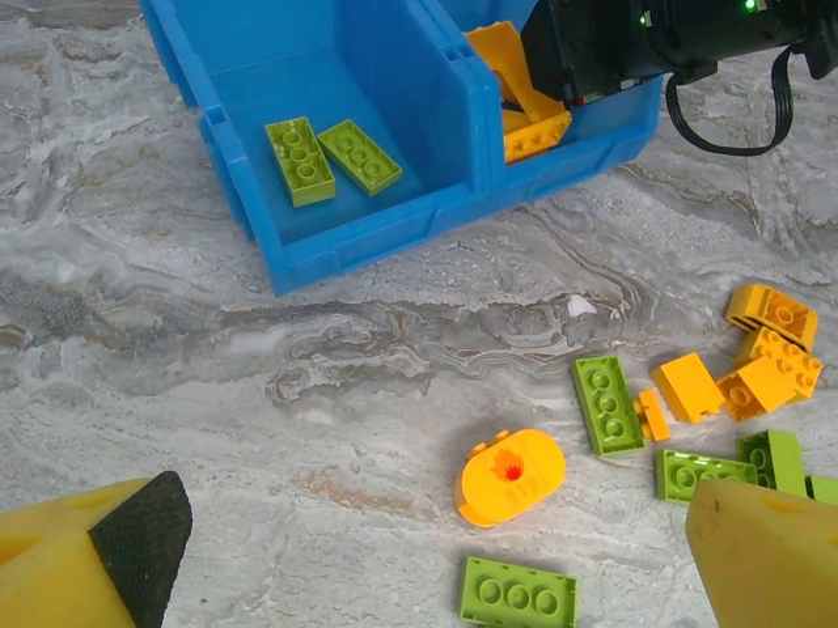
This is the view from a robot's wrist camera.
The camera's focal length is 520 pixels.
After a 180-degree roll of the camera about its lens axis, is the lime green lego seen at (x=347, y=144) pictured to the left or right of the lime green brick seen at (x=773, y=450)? right
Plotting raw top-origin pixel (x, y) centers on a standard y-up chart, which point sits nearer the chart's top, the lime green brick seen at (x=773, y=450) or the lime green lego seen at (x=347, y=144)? the lime green brick
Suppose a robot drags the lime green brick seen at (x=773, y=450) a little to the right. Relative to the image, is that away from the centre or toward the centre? away from the centre
